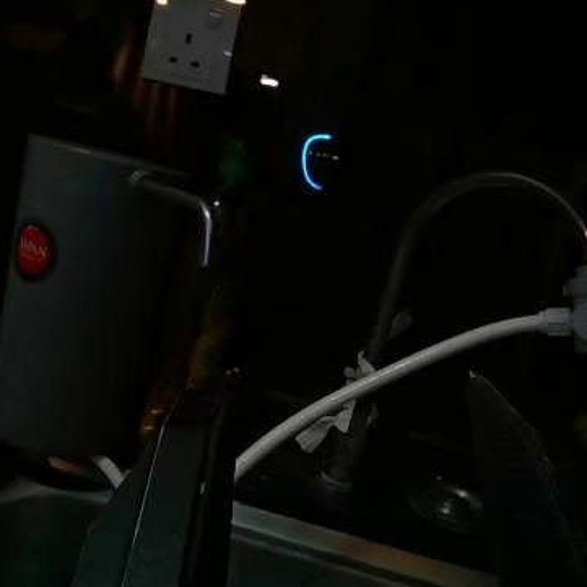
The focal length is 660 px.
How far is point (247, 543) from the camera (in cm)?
50.9
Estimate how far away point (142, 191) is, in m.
0.472
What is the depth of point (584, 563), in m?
0.072
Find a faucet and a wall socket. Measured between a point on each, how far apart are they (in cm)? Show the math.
Faucet: pixel (490, 181), depth: about 49.6 cm
Wall socket: pixel (191, 34), depth: about 59.8 cm
Offset in the image plane: about 28.3 cm
Depth offset = 59.8 - 49.6 = 10.2 cm
Distance = sqrt(offset in the image plane^2 + depth offset^2) = sqrt(28.3^2 + 10.2^2) = 30.1 cm
